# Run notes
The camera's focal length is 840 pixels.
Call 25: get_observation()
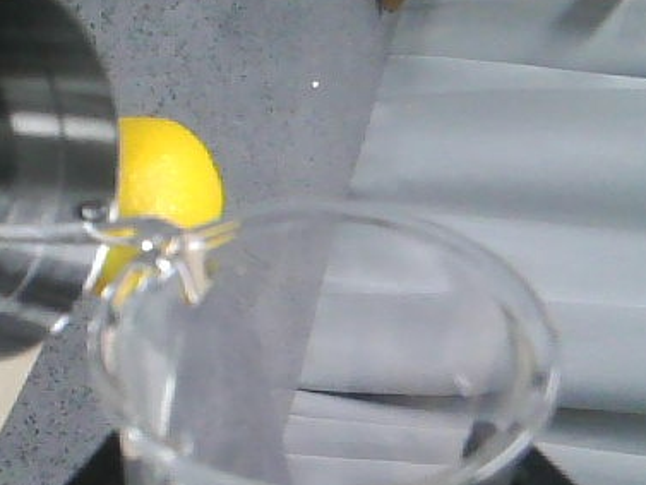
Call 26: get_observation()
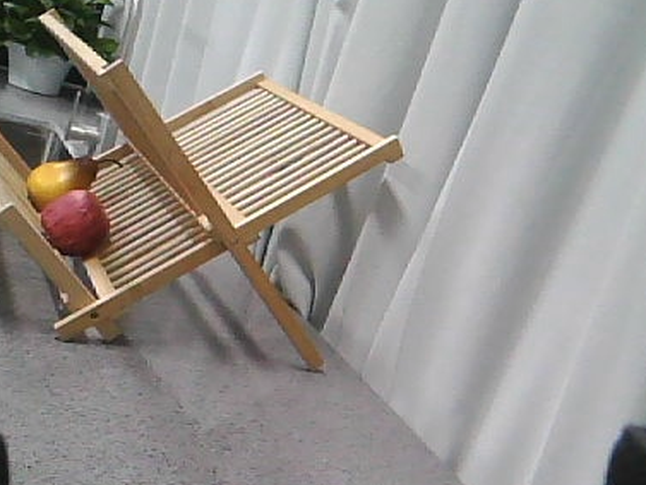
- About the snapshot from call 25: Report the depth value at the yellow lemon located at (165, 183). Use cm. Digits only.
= 29.9
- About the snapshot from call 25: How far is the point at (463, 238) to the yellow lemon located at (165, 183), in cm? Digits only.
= 42.2
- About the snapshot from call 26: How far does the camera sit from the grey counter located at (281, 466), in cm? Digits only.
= 71.2
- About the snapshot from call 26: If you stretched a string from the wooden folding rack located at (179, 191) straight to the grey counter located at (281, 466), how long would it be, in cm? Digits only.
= 30.2
